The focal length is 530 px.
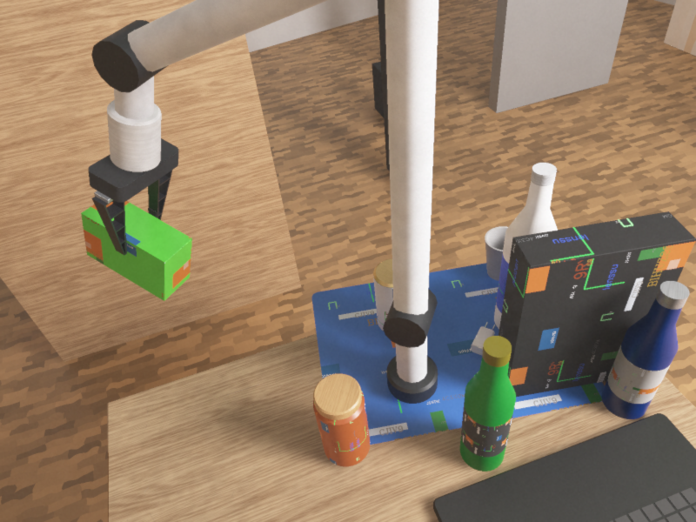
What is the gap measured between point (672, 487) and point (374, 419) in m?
0.389

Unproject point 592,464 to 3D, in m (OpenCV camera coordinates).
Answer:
(0.321, 0.266, 0.692)

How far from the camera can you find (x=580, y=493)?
0.666 m

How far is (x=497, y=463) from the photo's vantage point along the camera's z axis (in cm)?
70.2

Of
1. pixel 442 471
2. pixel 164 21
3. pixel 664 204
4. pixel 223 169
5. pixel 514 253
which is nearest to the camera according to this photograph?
pixel 164 21

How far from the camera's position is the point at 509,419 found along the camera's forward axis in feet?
2.091

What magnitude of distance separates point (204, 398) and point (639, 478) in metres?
0.625

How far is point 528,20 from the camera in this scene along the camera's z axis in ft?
8.285

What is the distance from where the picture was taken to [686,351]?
5.292 ft

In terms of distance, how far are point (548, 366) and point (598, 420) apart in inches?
4.17

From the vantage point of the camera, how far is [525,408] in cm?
77.3

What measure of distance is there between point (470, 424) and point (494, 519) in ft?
0.400

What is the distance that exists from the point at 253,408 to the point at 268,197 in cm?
97.2

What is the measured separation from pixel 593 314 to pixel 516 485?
9.54 inches

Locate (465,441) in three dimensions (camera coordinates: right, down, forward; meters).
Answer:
(0.154, 0.236, 0.689)

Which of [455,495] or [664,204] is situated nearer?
[455,495]

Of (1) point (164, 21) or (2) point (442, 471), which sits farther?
(2) point (442, 471)

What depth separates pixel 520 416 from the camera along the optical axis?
0.764 meters

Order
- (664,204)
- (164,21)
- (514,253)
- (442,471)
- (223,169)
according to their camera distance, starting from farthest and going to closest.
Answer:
(664,204) > (223,169) > (442,471) > (514,253) > (164,21)

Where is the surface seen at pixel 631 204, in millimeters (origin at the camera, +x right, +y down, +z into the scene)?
(1152, -228, 2149)

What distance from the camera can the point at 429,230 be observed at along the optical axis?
1.975 feet

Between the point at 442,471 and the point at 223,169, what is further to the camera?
the point at 223,169

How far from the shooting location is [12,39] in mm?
1195
